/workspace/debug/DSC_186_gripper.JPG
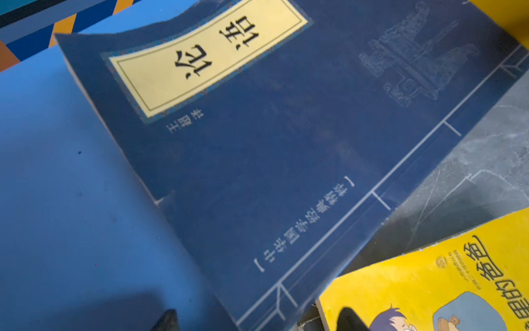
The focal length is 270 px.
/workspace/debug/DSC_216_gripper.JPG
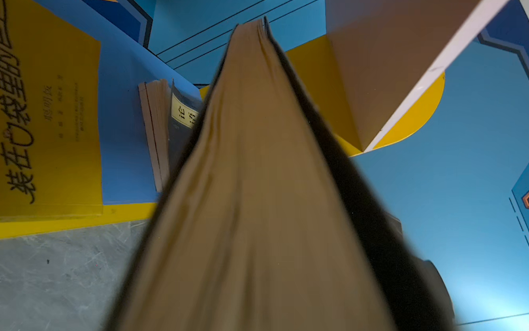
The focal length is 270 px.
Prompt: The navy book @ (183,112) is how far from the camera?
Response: Approximately 36.3 centimeters

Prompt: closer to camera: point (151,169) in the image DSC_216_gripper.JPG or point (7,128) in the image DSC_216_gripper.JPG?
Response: Point (7,128) in the image DSC_216_gripper.JPG

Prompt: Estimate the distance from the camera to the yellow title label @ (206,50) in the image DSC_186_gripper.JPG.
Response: Approximately 12.6 centimeters

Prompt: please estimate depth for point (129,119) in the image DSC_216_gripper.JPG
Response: Approximately 29.4 centimeters

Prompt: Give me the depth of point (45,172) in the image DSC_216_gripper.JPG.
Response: Approximately 17.2 centimeters

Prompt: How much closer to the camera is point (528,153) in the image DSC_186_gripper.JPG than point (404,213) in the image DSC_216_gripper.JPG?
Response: 41.6 centimeters

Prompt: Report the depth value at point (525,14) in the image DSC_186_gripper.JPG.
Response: Approximately 13.3 centimeters

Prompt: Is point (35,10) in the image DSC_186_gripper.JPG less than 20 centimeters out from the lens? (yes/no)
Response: No

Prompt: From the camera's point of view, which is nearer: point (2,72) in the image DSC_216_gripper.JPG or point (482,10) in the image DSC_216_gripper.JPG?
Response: Point (482,10) in the image DSC_216_gripper.JPG

